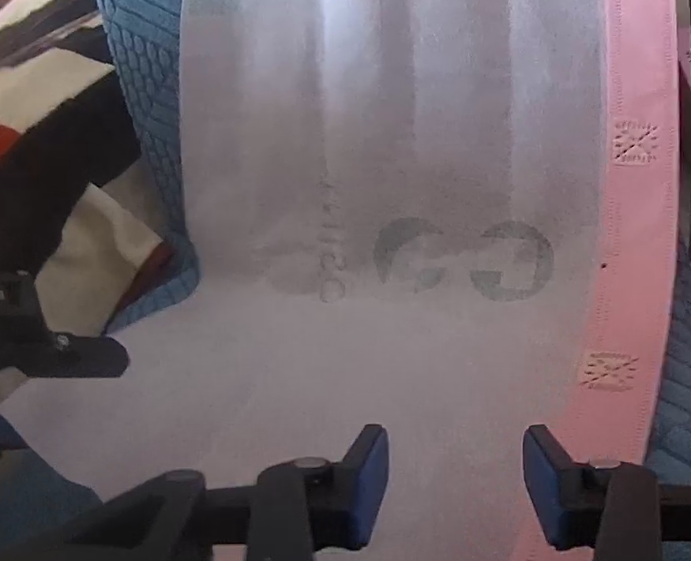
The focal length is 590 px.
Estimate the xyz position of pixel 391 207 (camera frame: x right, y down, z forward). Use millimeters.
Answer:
(22, -36, 287)

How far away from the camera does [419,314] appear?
0.265 metres

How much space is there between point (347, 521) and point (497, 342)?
0.545 ft

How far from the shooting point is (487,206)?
0.270m

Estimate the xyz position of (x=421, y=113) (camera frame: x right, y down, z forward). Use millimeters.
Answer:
(35, -81, 275)

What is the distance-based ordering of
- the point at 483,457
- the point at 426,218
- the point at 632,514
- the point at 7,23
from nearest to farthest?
1. the point at 632,514
2. the point at 483,457
3. the point at 426,218
4. the point at 7,23

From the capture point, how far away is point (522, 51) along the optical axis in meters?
0.249

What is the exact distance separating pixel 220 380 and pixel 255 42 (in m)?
0.176

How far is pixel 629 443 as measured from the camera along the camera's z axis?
0.181 metres

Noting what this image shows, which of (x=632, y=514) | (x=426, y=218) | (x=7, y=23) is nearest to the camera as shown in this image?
(x=632, y=514)

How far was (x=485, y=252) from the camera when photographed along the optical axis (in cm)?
27.1

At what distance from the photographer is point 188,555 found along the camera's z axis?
0.073m

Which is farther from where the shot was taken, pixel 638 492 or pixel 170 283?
pixel 170 283

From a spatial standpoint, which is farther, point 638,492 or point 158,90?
point 158,90

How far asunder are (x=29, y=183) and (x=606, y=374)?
1.069ft

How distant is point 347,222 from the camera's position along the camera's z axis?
0.973 feet

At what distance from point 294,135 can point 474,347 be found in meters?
0.145

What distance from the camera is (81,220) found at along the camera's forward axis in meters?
0.340

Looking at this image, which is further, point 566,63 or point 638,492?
point 566,63

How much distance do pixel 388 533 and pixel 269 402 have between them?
0.278 ft

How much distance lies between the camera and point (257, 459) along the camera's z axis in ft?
0.722

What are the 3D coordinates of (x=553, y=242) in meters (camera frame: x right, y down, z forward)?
(0.095, -0.018, 0.256)

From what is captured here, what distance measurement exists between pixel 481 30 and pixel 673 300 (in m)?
0.154
